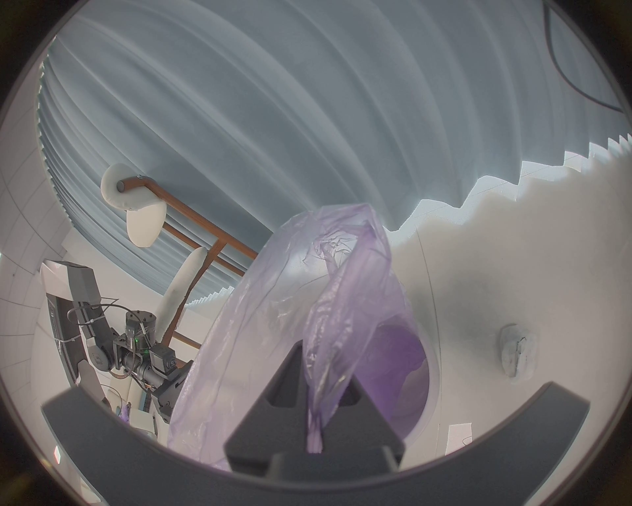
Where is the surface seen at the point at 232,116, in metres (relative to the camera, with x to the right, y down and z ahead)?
(-0.197, -0.327, 0.313)

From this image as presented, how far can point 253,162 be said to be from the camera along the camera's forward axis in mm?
479

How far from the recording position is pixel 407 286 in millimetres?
422

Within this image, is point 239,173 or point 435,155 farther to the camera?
point 239,173

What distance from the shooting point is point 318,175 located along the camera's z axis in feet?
1.446

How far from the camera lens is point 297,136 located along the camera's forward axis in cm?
37.9

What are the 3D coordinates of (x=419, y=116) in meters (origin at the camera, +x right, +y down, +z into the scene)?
(0.238, -0.310, 0.281)

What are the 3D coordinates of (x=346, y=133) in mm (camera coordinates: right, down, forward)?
(69, -265, 326)

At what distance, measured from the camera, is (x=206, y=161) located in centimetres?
41.9

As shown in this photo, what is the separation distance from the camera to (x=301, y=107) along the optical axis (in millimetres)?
312

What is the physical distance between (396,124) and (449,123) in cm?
12.6

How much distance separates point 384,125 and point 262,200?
0.421 m

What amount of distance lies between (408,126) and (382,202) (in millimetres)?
217

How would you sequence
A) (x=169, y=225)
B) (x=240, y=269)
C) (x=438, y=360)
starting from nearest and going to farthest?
(x=438, y=360) < (x=169, y=225) < (x=240, y=269)

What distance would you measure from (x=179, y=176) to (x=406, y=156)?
2.502 feet

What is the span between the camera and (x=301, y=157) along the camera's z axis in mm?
405

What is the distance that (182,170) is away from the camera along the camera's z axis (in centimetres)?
48.7

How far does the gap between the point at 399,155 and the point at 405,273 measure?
12.60 inches

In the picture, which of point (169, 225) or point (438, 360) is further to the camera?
point (169, 225)

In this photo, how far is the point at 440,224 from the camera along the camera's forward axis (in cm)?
43.9

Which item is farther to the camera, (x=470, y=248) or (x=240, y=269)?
(x=240, y=269)

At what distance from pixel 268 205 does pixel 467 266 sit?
1.994 feet

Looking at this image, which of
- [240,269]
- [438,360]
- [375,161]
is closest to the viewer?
[438,360]
